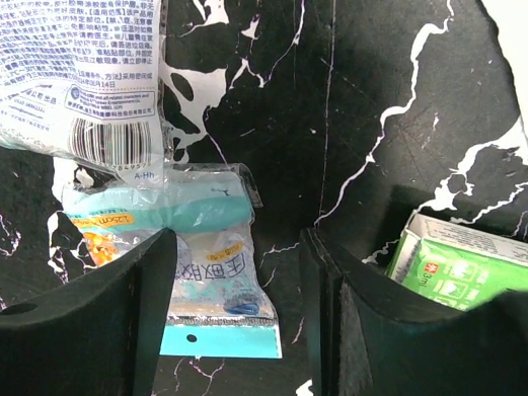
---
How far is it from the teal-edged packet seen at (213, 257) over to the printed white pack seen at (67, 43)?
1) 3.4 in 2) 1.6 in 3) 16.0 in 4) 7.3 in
1
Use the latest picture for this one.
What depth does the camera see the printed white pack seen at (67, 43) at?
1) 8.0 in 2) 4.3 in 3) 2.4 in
2
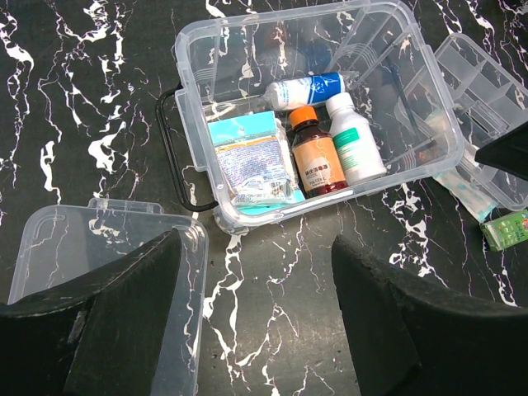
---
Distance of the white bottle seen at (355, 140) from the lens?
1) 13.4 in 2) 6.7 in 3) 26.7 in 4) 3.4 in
1
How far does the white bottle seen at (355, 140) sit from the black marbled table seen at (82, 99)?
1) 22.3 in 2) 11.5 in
2
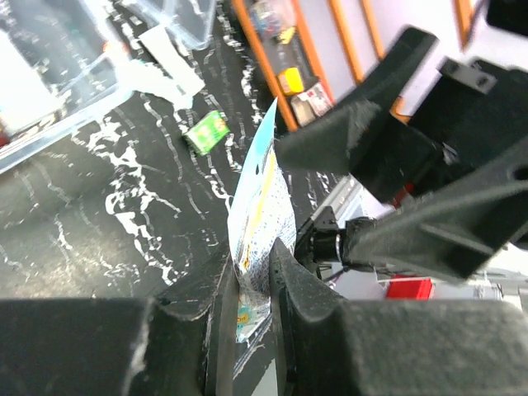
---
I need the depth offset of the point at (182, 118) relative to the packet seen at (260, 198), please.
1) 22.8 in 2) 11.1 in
2
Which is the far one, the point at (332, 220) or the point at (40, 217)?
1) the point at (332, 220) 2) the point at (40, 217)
1
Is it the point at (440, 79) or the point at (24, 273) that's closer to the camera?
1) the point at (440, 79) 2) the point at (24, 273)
1
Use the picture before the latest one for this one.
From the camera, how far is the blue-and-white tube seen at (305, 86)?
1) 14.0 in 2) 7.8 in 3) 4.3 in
1
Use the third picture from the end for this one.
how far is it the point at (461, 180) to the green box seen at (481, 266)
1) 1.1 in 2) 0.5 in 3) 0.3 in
1
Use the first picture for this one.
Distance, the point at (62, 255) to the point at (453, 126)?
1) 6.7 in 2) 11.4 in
1
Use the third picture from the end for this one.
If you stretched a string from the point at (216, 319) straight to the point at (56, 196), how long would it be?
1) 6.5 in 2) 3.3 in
2
